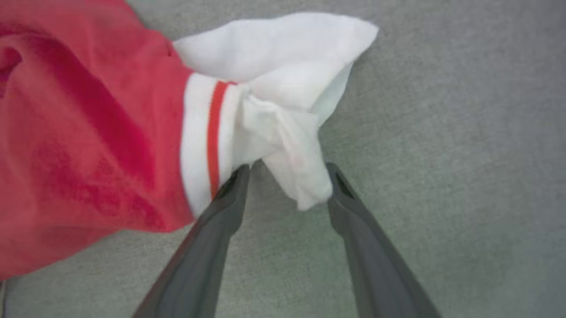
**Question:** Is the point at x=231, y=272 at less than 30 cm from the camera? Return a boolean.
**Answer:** true

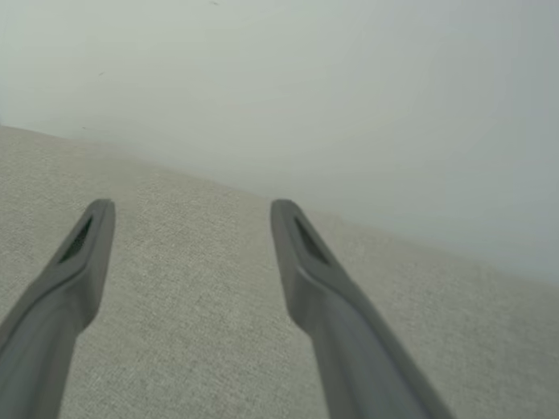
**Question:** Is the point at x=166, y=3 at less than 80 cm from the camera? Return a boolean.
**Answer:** true

